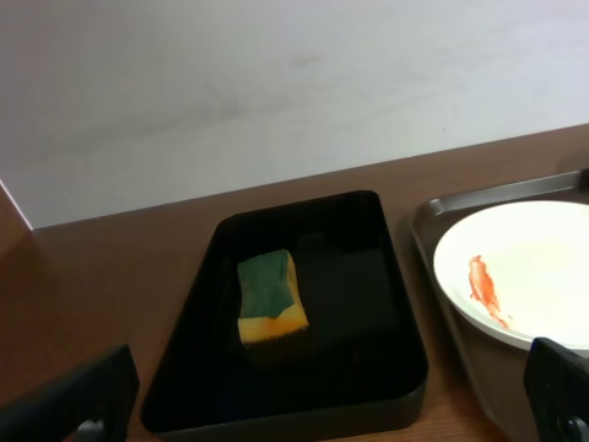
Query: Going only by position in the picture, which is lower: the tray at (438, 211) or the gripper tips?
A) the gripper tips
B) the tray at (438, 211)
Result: A
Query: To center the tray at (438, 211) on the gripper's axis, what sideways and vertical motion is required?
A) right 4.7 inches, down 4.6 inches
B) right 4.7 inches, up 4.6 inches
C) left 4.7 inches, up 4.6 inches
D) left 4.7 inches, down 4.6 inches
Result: A
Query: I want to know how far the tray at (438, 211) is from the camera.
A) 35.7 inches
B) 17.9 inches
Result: B
